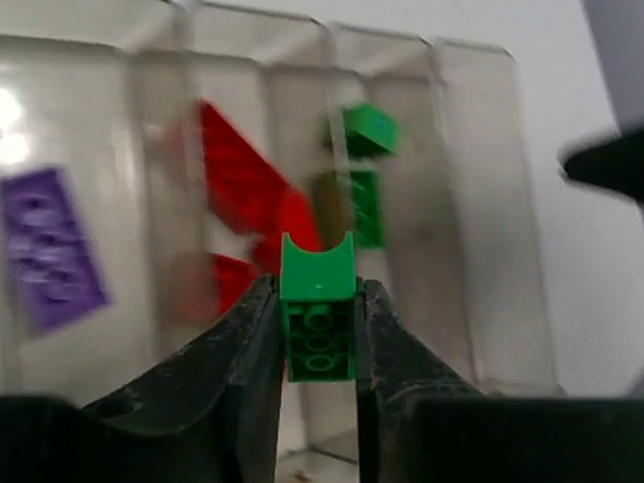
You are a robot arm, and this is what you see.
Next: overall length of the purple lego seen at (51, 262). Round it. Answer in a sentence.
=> In real life, the purple lego seen at (51, 262) is about 0.06 meters long.
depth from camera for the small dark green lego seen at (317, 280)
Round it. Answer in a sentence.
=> The distance between the lens and the small dark green lego seen at (317, 280) is 0.13 meters.
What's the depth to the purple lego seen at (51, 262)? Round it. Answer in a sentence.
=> The purple lego seen at (51, 262) lies at roughly 0.26 meters from the camera.
